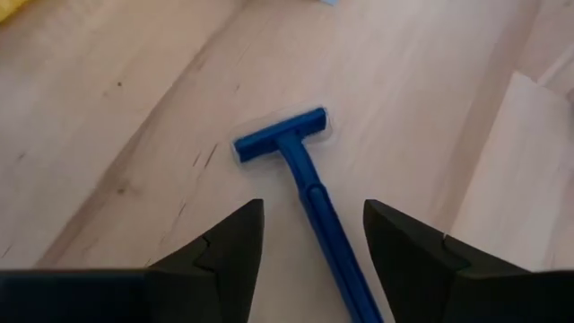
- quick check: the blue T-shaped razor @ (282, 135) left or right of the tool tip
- Left
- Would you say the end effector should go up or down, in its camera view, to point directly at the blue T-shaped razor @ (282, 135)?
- Up
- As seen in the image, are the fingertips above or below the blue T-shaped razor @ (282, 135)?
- Below
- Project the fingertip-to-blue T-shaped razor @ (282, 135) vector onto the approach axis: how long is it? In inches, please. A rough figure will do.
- 1 inch
